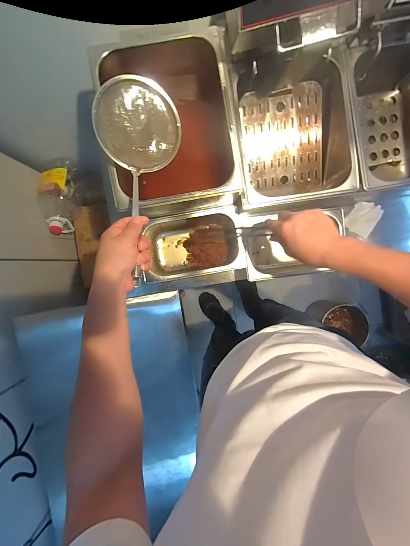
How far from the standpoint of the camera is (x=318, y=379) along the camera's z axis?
29.9cm

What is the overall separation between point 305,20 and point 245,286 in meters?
1.19

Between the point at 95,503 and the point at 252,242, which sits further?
the point at 252,242

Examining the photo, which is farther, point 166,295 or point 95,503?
point 166,295

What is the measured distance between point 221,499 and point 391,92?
0.98m

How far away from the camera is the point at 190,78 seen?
554 millimetres

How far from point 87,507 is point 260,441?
199mm

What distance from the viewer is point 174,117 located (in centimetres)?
48.9

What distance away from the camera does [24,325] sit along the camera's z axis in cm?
80.2

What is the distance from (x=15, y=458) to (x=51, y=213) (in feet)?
2.94

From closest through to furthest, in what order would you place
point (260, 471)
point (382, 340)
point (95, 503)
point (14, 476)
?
point (260, 471) → point (95, 503) → point (14, 476) → point (382, 340)

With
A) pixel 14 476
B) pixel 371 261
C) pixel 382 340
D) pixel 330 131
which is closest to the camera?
pixel 371 261

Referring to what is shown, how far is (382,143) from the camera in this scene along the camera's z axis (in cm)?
68.9

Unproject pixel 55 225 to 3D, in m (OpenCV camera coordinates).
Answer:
(-0.621, -0.200, 1.008)

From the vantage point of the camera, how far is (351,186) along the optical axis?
567mm

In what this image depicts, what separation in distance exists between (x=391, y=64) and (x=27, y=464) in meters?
1.55

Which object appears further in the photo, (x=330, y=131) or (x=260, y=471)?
(x=330, y=131)

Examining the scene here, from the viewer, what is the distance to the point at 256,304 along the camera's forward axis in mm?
1450

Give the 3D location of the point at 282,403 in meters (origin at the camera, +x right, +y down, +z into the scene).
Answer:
(0.089, 0.150, 0.279)

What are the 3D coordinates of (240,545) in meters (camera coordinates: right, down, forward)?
(0.025, 0.191, 0.170)

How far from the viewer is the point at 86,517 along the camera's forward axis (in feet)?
0.84

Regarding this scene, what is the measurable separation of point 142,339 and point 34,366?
1.371 feet

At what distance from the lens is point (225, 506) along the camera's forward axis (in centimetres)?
20.1
